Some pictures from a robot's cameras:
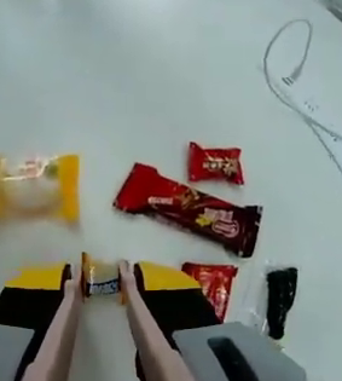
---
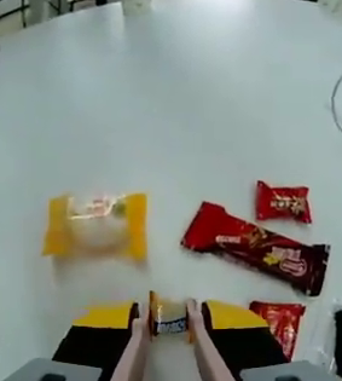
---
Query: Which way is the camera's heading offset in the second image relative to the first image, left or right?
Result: Left
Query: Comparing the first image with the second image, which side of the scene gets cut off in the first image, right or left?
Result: Left
